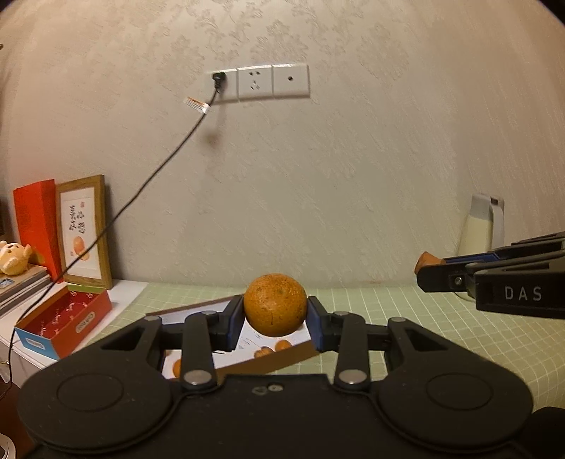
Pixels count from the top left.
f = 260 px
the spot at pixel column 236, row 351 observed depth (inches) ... 17.9
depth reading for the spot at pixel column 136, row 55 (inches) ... 22.0
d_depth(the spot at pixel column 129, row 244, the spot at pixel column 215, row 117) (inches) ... 5.1
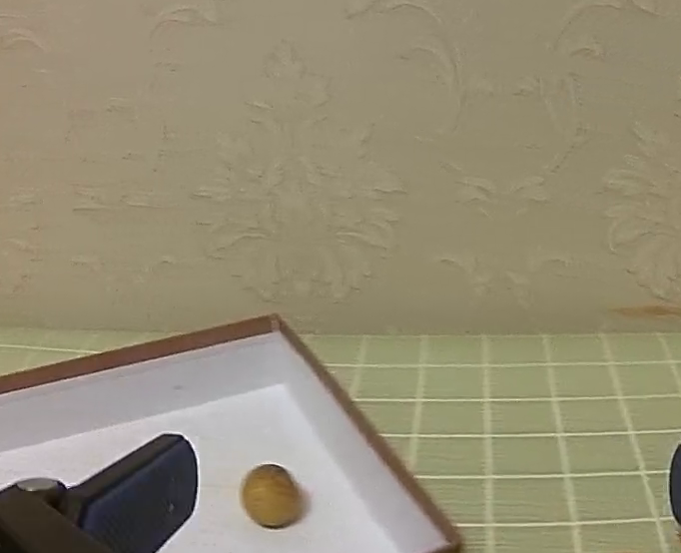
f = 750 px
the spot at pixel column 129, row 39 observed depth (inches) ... 18.2
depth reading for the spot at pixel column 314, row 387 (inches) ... 14.9
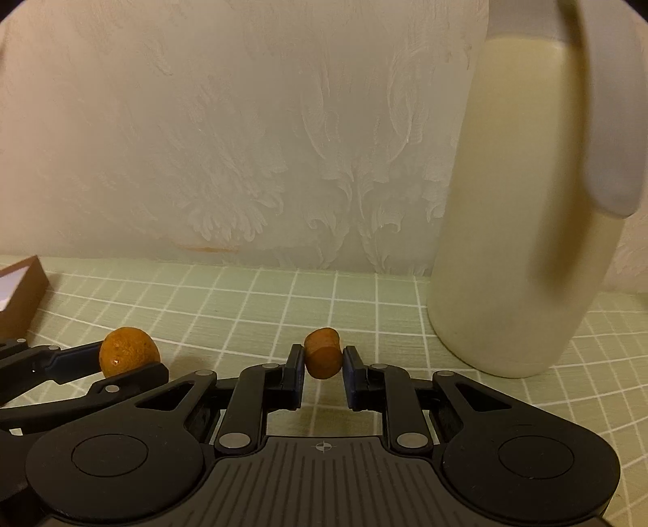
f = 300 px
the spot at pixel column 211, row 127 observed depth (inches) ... 9.7
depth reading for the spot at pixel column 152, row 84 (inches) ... 8.6
